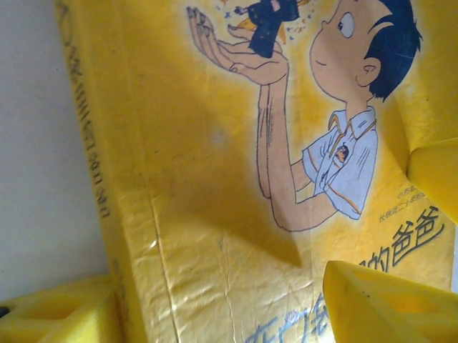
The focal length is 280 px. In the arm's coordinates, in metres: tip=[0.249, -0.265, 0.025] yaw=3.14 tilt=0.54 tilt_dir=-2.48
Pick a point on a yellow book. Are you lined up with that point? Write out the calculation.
Yellow book: at (215, 215)
Where the gripper would land: (234, 275)
Gap right in the picture ≈ -0.011 m
Gap up in the picture ≈ 0.025 m
Picture right, in the arm's axes = (cos(yaw), sin(yaw)) = (cos(3.14), sin(3.14)) = (-1.000, 0.002)
Picture up, in the arm's axes = (-sin(yaw), cos(yaw)) = (-0.002, -1.000)
Move = gap right × picture right + gap up × picture up = -0.011 × (-1.000, 0.002) + 0.025 × (-0.002, -1.000) = (0.011, -0.025) m
New position = tip + move = (0.249, -0.265) + (0.011, -0.025) = (0.260, -0.290) m
Distance to move = √(0.011² + (-0.025)²) = 0.027 m
Lined up (within 0.02 m)? 0.027 ≥ 0.02, so no
